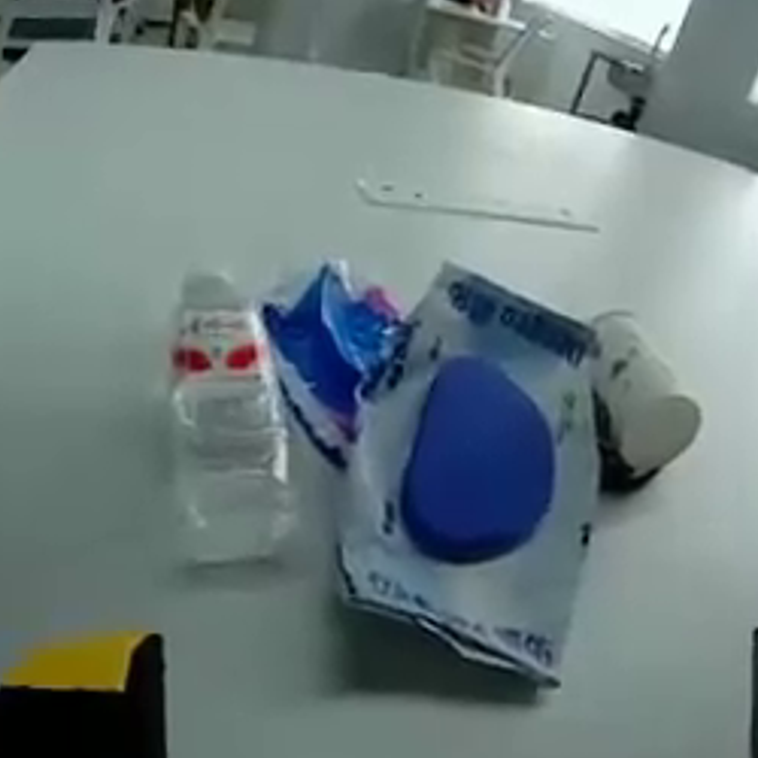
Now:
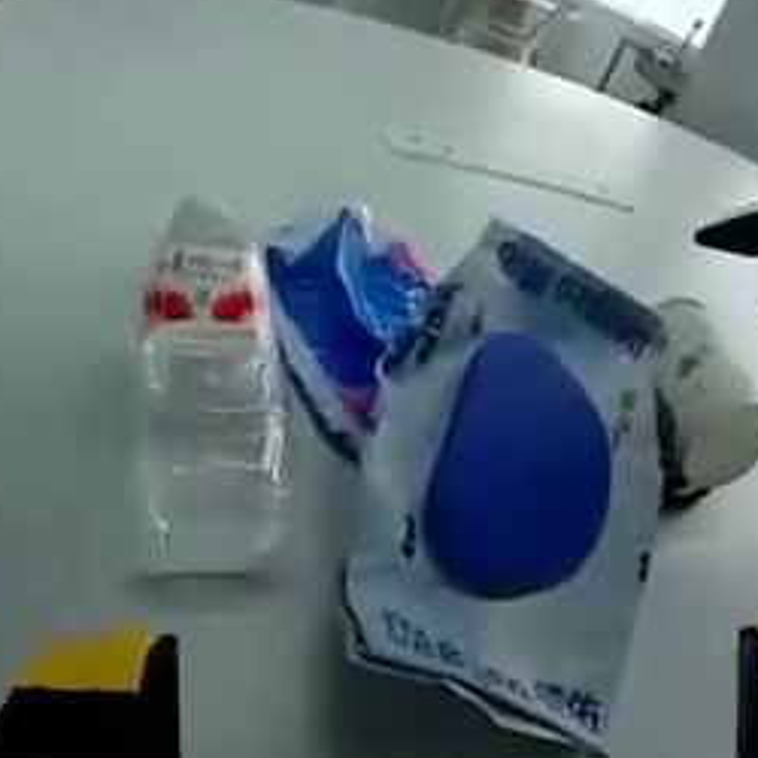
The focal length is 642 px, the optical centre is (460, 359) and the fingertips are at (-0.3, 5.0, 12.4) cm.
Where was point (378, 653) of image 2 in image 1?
[366, 599]
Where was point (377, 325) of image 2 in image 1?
[357, 360]
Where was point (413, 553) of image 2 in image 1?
[393, 531]
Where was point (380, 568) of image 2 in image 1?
[367, 542]
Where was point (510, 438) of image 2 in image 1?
[468, 439]
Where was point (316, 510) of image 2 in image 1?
[317, 503]
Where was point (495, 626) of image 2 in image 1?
[460, 583]
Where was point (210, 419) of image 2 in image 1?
[232, 443]
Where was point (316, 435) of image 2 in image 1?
[314, 450]
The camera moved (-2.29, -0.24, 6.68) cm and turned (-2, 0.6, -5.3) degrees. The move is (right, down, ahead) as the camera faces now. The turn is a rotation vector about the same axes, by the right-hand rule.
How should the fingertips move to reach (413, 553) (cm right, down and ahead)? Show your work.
Match in image 1: (393, 531)
Lens distortion: small
Corrected for the turn = (393, 531) rotated by (2, -0.6, 5.3) degrees = (372, 500)
Parallax in y = 500 - 553 = -53 px
Pixels from centre = 500 - 359 = 141 px
Depth = (focal length * move down - pixels from centre * move ahead) / parallax = (642 * (-0.24) - 141 * 6.68) / (-53) = (-154.08 - 941.88) / (-53) = -1095.96 / (-53) = 20.7 cm
Right of the camera ~ -1.6 cm
Down from the camera ~ 6.5 cm
From the fingertips = (right, down, depth) - fingertips = (-1.6, 6.5, 20.7) - (-0.3, 5.0, 12.4) = (-1.3, 1.5, 8.3) cm
Is that point where the fingertips would close? no
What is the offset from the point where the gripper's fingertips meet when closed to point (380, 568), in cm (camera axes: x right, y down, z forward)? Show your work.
Match in image 1: (367, 542)
Lens distortion: small
Corrected for the turn = (367, 542) rotated by (2, -0.6, 5.3) degrees = (346, 509)
Parallax in y = 509 - 568 = -59 px
Pixels from centre = 509 - 359 = 150 px
Depth = (focal length * move down - pixels from centre * move ahead) / parallax = (642 * (-0.24) - 150 * 6.68) / (-59) = (-154.08 - 1002) / (-59) = -1156.08 / (-59) = 19.6 cm
Right of the camera ~ -2.5 cm
Down from the camera ~ 6.6 cm
From the fingertips = (right, down, depth) - fingertips = (-2.5, 6.6, 19.6) - (-0.3, 5.0, 12.4) = (-2.2, 1.6, 7.2) cm
Is that point where the fingertips would close? no
